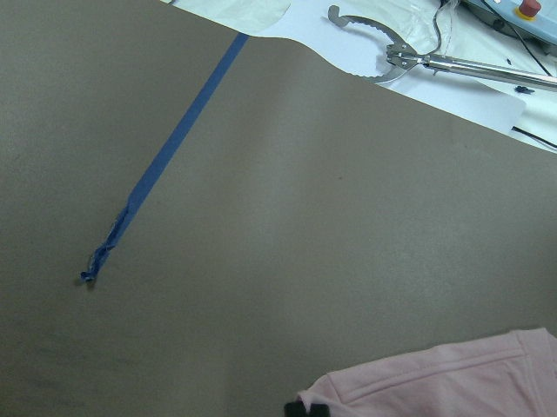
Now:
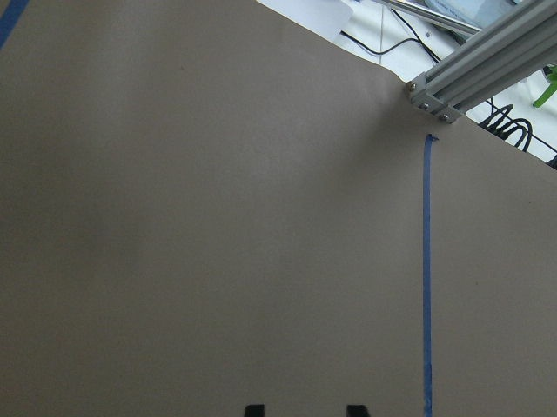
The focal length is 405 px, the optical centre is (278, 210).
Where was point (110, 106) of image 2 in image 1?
[264, 223]
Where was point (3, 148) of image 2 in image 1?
[153, 272]
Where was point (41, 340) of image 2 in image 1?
out of view
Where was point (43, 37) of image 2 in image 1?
[203, 155]
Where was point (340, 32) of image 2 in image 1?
[512, 128]
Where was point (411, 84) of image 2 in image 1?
out of view
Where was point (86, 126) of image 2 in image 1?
[237, 245]
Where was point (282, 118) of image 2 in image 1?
[463, 231]
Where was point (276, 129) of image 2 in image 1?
[456, 246]
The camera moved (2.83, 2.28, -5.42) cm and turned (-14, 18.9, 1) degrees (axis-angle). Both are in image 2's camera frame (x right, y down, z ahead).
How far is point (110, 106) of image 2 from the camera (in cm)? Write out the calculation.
Match in image 1: (264, 223)
Lens distortion: small
With the camera's turn undone = (264, 223) rotated by (14, -18.9, -1) degrees = (120, 121)
Shift in y = 121 - 106 = 15 px
Pixels from centre = 121 - 210 = -89 px
Depth = (focal length × move down - pixels from centre × move ahead) / shift = (405 × 2.28 - (-89) × (-5.42)) / 15 = (923.4 - 482.38) / 15 = 441.02 / 15 = 29.4 cm
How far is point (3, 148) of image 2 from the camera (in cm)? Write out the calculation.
Match in image 1: (153, 272)
Lens distortion: small
With the camera's turn undone = (153, 272) rotated by (14, -18.9, -1) degrees = (-15, 178)
Shift in y = 178 - 148 = 30 px
Pixels from centre = 178 - 210 = -32 px
Depth = (focal length × move down - pixels from centre × move ahead) / shift = (405 × 2.28 - (-32) × (-5.42)) / 30 = (923.4 - 173.44) / 30 = 749.96 / 30 = 25.0 cm
